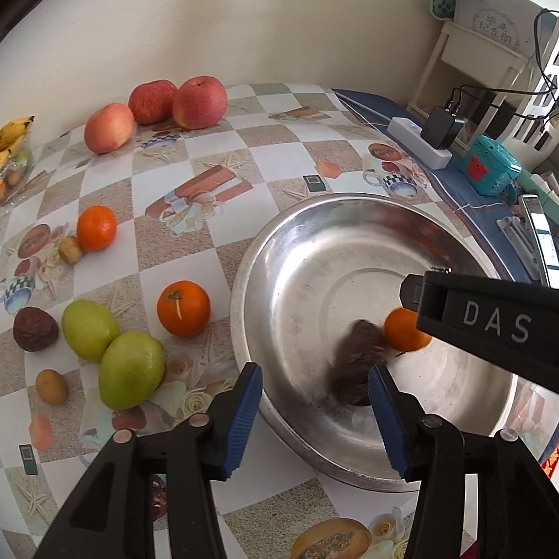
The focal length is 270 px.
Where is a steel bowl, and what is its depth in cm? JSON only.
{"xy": [291, 269], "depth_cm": 20.1}
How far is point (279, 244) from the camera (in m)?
0.187
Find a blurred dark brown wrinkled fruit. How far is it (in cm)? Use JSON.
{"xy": [354, 362], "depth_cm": 18.2}
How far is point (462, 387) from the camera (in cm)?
18.8
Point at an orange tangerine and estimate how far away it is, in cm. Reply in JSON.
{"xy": [404, 328], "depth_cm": 16.8}
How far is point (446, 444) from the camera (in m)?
0.062
